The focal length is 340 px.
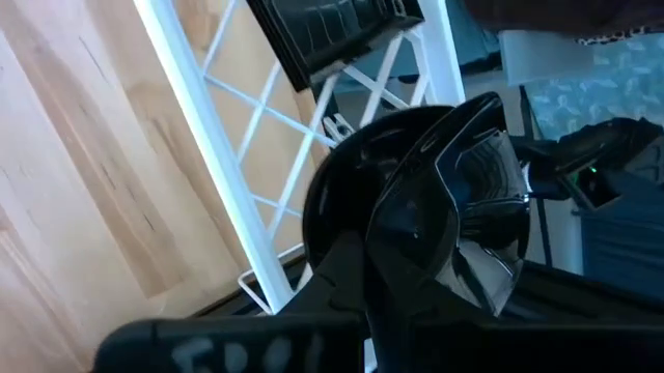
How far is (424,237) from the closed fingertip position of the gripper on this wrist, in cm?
2.1

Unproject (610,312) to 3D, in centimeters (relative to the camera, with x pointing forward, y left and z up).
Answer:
(15.3, -12.7, -5.7)

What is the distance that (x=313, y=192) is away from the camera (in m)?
0.125

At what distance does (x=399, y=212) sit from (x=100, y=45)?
0.231 metres

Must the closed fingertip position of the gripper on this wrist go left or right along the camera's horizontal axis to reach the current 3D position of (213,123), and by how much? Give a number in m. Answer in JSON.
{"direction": "left", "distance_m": 0.053}

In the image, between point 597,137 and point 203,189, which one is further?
point 597,137

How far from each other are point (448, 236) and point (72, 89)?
0.804 feet

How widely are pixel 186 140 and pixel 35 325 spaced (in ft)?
0.509

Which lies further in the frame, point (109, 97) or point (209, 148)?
point (109, 97)

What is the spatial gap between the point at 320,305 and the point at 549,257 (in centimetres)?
255.2

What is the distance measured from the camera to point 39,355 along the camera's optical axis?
22.0cm

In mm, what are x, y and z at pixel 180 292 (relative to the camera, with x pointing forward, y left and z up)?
(261, 121, -81)

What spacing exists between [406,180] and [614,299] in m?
0.130

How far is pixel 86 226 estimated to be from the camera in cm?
22.6

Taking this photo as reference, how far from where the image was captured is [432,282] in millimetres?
72

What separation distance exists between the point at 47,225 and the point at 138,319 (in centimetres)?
9.1

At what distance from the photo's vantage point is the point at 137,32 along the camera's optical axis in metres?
0.230

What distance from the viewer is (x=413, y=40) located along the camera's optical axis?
171 mm

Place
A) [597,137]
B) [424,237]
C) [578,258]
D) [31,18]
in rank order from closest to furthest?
[424,237] < [31,18] < [597,137] < [578,258]

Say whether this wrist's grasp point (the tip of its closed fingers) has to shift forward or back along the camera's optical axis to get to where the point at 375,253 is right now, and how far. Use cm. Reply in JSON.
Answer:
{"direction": "back", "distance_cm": 2.0}

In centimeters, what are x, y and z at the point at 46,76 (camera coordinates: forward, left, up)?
(20.7, 18.0, 7.1)

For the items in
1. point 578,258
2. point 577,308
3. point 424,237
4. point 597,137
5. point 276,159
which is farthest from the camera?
point 578,258

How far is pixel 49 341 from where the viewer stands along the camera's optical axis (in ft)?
0.727

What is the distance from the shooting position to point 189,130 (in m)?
0.253

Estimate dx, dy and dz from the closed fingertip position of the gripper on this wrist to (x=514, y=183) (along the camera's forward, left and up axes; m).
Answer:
(0.012, -0.055, 0.021)

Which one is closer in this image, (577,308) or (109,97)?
(577,308)

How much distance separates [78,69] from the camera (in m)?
0.215
